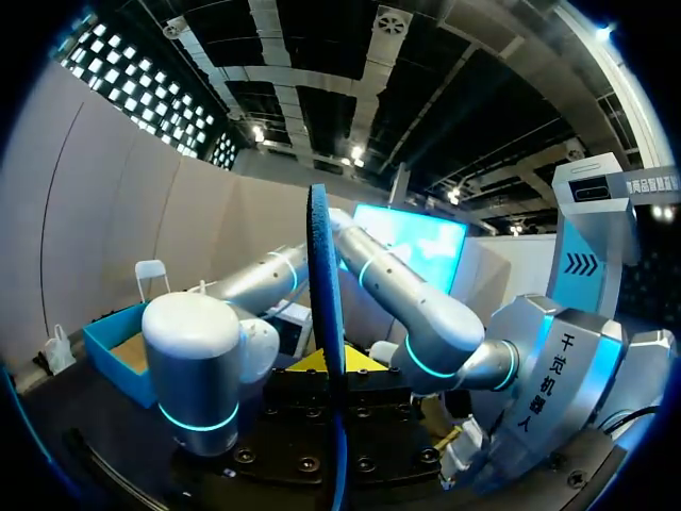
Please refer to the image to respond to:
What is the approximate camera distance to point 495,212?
6.28 m

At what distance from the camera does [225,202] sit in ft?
8.10

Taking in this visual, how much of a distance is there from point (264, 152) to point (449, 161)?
22.442 ft

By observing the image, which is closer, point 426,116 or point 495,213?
point 426,116

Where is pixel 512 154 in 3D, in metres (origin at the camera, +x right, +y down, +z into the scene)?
(4.596, -2.798, 4.138)

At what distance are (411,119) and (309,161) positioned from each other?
436.2cm

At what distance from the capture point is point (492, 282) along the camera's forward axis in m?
2.30

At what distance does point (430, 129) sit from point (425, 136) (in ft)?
1.27

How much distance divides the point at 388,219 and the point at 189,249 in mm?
2251

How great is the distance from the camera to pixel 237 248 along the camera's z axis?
2508 mm

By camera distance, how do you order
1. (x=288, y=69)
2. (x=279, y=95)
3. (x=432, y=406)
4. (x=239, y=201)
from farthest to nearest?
1. (x=279, y=95)
2. (x=288, y=69)
3. (x=239, y=201)
4. (x=432, y=406)

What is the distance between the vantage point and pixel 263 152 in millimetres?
7960

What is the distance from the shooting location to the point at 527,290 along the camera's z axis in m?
2.12

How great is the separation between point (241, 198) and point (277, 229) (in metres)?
0.65

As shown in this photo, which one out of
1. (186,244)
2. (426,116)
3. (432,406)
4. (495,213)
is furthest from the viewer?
(495,213)

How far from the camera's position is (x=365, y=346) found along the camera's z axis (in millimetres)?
2225

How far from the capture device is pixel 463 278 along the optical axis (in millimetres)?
2225

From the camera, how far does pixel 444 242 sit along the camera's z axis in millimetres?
1623

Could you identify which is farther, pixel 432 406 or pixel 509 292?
pixel 509 292

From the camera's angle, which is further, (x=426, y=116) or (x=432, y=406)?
(x=426, y=116)

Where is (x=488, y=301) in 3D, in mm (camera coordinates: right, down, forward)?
(1846, 507, 2293)

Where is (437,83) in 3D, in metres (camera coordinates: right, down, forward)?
(2.086, -3.726, 3.295)

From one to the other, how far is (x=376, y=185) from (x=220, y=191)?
21.204 feet
